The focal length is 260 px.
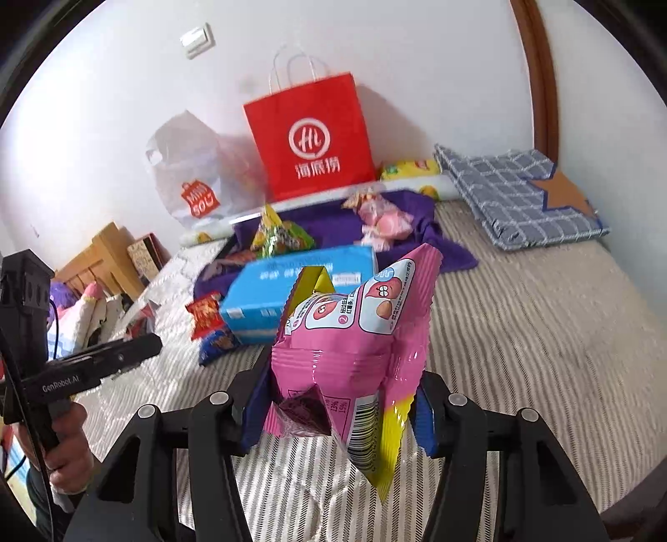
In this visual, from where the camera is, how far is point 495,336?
0.675 ft

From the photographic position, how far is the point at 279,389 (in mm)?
93

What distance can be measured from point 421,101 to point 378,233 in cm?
39.1

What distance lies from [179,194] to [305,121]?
0.34m

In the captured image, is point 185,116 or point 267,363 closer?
point 267,363

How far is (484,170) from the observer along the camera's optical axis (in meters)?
0.41

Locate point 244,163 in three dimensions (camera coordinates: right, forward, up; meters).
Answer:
(-0.222, 0.529, 0.283)

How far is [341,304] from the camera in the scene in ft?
0.31

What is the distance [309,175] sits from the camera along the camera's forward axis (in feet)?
1.65

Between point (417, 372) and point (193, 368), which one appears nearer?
point (417, 372)

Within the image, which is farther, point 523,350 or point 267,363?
point 523,350

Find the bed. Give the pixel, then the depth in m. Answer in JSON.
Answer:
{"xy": [542, 333], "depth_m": 0.188}

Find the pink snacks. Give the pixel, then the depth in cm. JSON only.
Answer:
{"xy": [384, 220], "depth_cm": 34.0}

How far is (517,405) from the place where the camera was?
150 mm

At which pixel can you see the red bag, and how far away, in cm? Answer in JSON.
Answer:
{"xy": [313, 138], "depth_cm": 44.7}

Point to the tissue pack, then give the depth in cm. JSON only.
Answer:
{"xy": [267, 300], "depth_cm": 23.0}

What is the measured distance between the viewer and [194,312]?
303 mm

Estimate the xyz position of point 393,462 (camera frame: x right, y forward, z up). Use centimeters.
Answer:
(2.1, 8.1, -7.0)

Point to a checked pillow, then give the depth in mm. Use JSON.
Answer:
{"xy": [520, 192], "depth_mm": 352}

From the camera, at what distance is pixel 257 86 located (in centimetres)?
44.8

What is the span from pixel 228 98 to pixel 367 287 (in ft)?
2.14

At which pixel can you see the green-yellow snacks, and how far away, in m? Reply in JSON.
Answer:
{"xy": [279, 237], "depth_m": 0.363}

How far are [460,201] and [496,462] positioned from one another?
438mm
